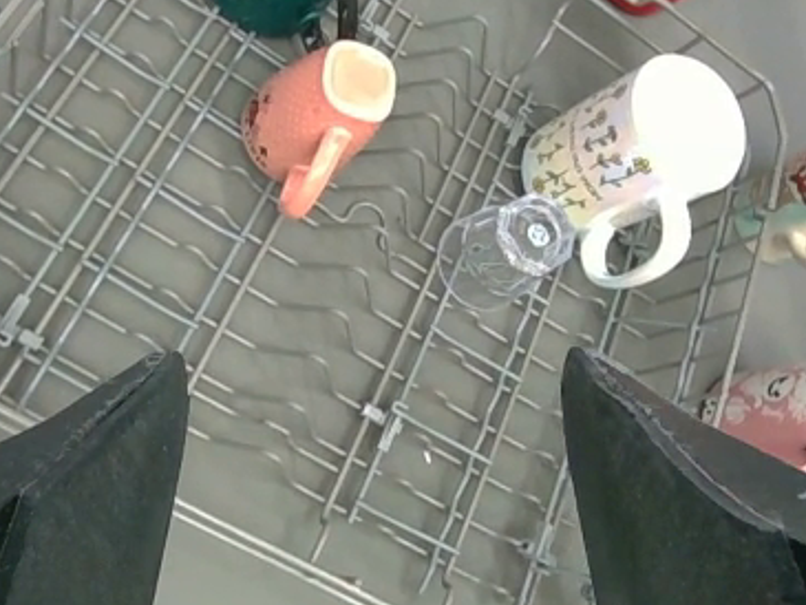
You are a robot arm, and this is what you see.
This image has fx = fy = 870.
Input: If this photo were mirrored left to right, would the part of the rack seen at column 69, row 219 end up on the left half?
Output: no
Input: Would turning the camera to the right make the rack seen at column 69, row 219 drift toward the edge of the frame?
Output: yes
